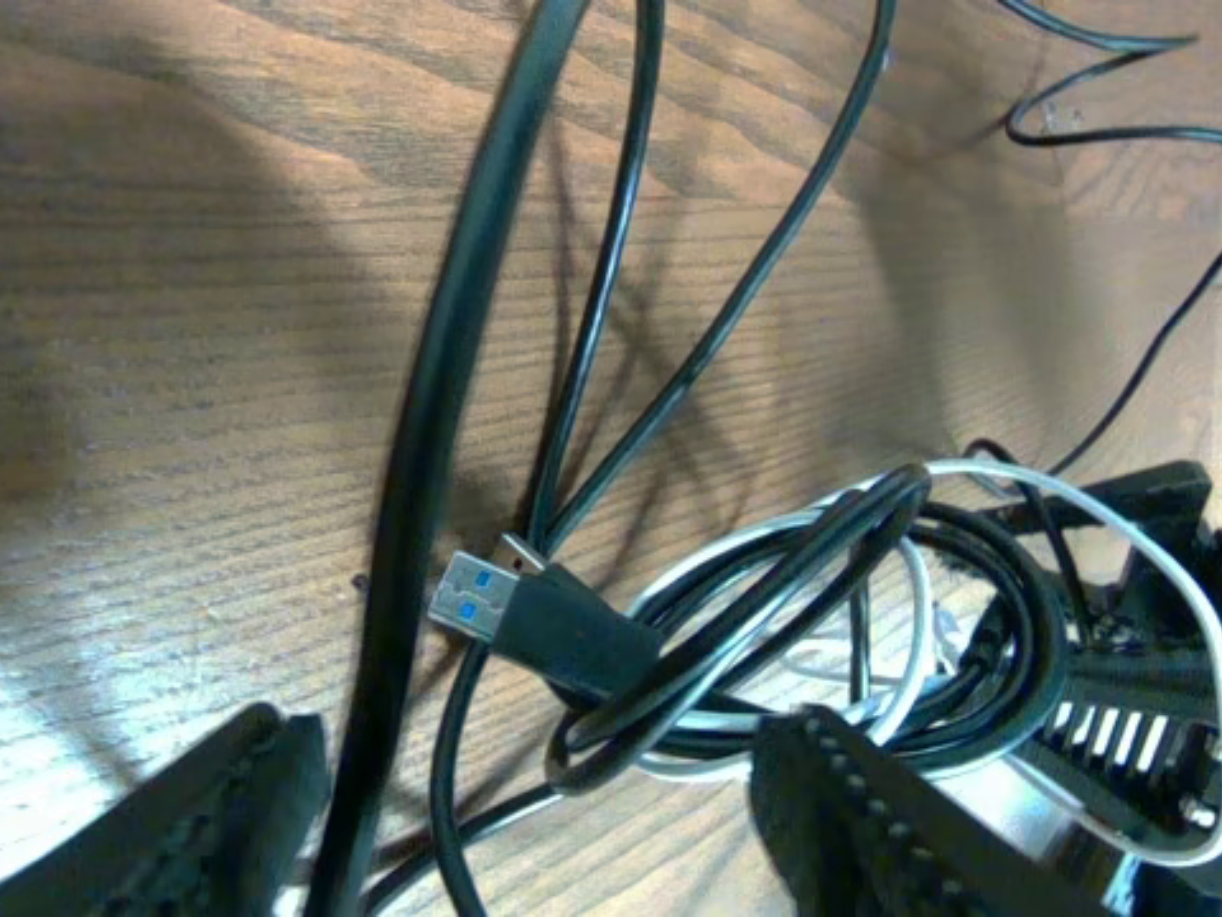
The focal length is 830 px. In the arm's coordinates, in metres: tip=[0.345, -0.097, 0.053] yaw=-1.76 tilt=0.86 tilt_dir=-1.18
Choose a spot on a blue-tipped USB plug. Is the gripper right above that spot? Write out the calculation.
Blue-tipped USB plug: at (479, 599)
Where the gripper would land: (273, 647)
Offset right in the image ≈ 0.013 m
Offset up in the image ≈ 0.012 m
Image right, in the arm's axes = (cos(yaw), sin(yaw)) = (cos(-1.76), sin(-1.76)) = (-0.188, -0.982)
Image up, in the arm's axes = (-sin(yaw), cos(yaw)) = (0.982, -0.188)
Move = offset right × image right + offset up × image up = 0.013 × (-0.188, -0.982) + 0.012 × (0.982, -0.188) = (0.009, -0.015) m
Target = tip + move = (0.345, -0.097) + (0.009, -0.015) = (0.354, -0.112) m
Length of the move = √(0.009² + (-0.015)²) = 0.017 m
Lined up (within 0.02 m)? 0.017 < 0.02, so yes
